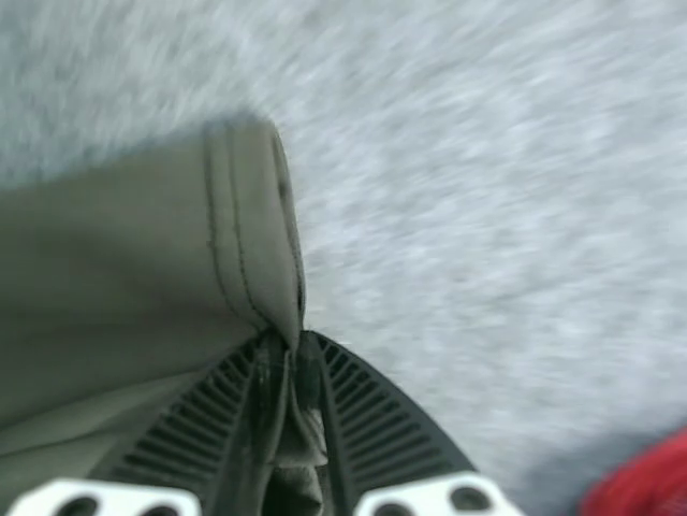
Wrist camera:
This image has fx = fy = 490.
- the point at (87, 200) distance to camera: 13.7 cm
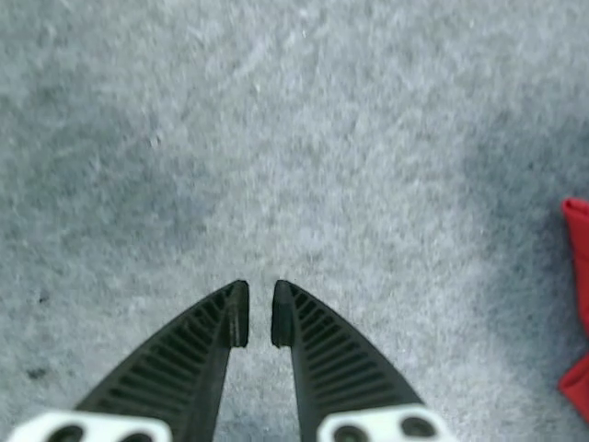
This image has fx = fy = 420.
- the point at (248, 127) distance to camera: 17.8 cm
